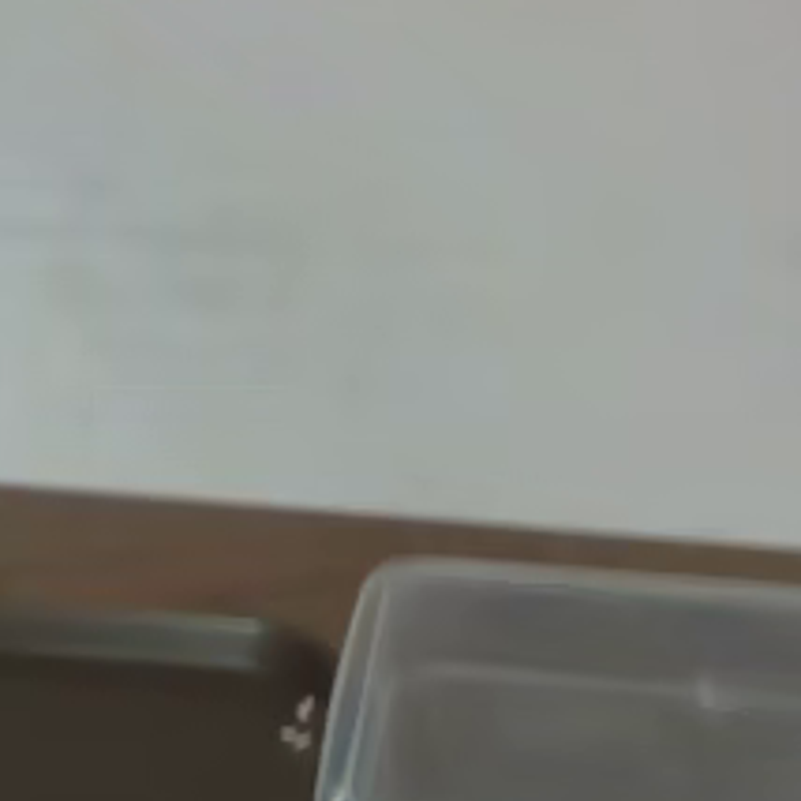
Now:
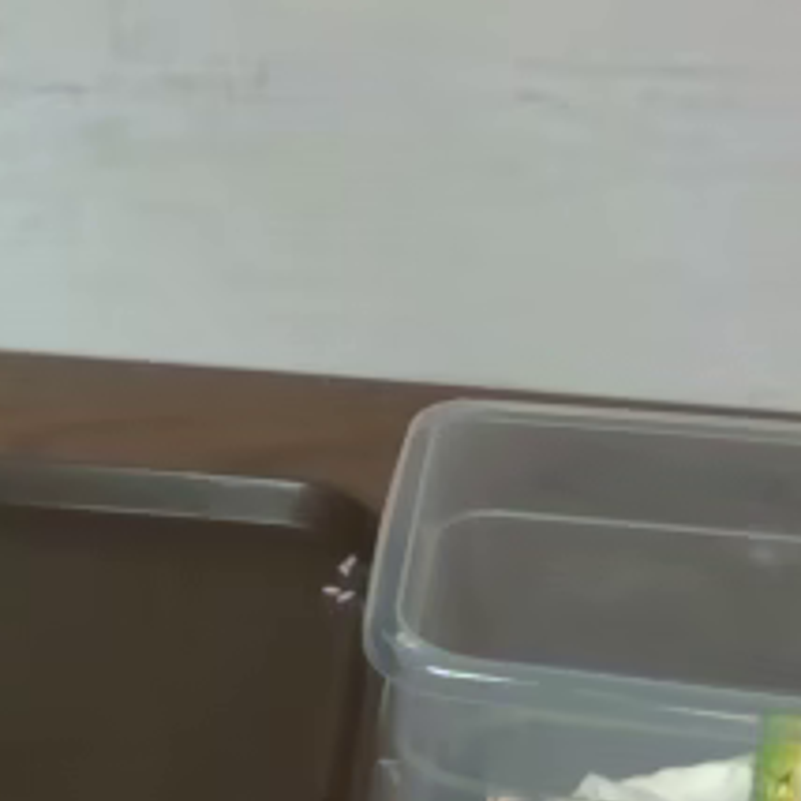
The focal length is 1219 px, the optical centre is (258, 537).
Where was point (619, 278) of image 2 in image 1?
[569, 417]
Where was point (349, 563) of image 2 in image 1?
[307, 706]
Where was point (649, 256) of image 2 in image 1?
[597, 396]
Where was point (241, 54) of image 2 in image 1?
[202, 203]
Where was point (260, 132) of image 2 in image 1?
[220, 276]
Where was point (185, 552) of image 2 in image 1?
[145, 694]
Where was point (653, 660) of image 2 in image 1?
out of view
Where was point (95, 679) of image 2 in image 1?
out of view
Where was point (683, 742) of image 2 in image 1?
out of view
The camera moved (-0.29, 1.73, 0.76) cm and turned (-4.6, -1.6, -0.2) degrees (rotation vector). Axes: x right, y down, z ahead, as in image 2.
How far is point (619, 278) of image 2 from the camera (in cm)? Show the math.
Match in image 1: (569, 417)
Lens distortion: small
Without the rotation = (569, 417) rotated by (4.6, 1.6, 0.2) degrees = (610, 317)
Disparity in y = 317 - 278 = 39 px
Pixels from centre = 317 - 537 = -220 px
Depth = (focal length * move down - pixels from centre * move ahead) / disparity = (1219 * 1.73 - (-220) * 0.76) / 39 = (2108.87 - (-167.2)) / 39 = 2276.07 / 39 = 58.4 cm
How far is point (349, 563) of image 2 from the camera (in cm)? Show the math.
Match in image 1: (307, 706)
Lens distortion: small
Without the rotation = (307, 706) rotated by (4.6, 1.6, 0.2) degrees = (340, 608)
Disparity in y = 608 - 563 = 45 px
Pixels from centre = 608 - 537 = 71 px
Depth = (focal length * move down - pixels from centre * move ahead) / disparity = (1219 * 1.73 - 71 * 0.76) / 45 = (2108.87 - 53.96) / 45 = 2054.91 / 45 = 45.7 cm
